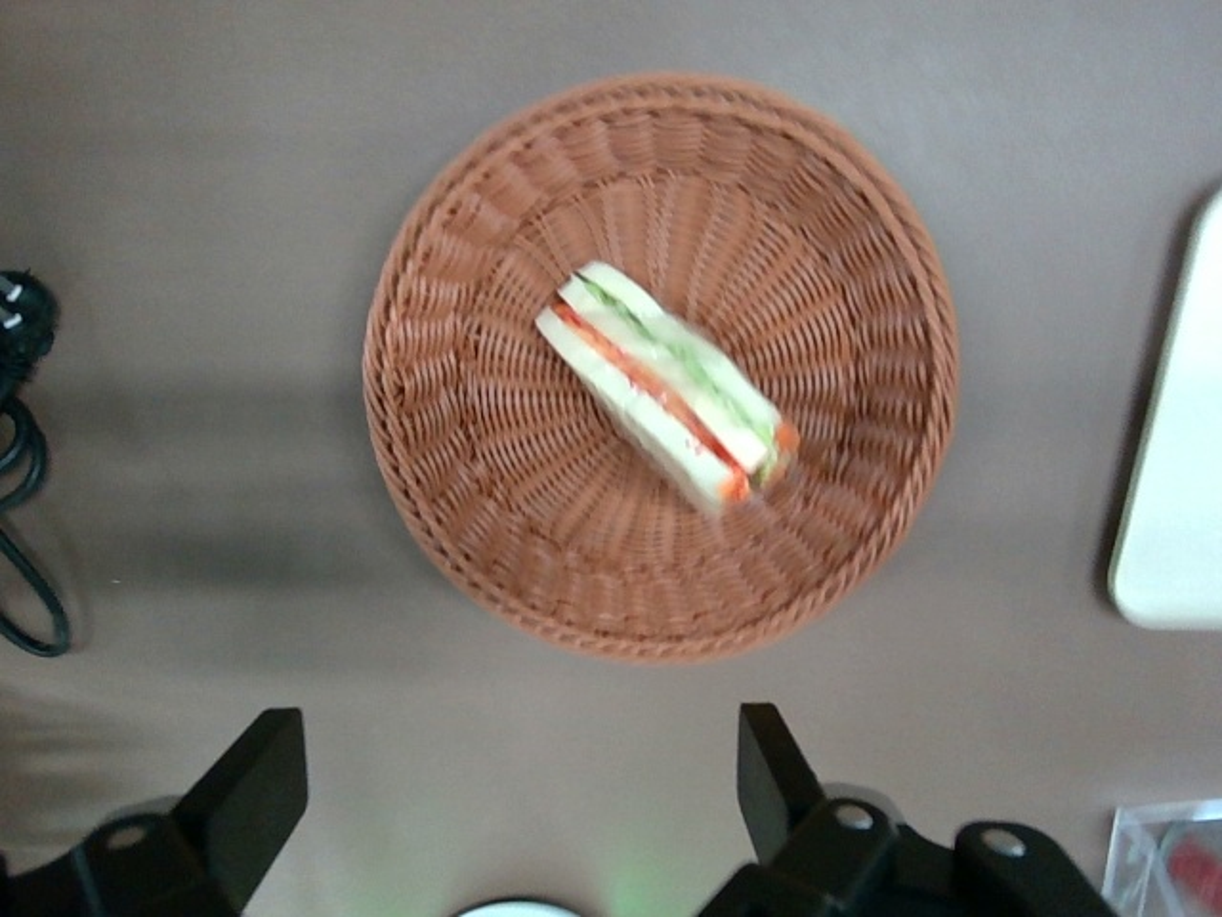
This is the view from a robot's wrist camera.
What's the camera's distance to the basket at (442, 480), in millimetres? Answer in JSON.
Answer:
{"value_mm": 398}
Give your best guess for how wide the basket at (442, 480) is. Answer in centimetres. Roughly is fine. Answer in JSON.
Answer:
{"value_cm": 29}
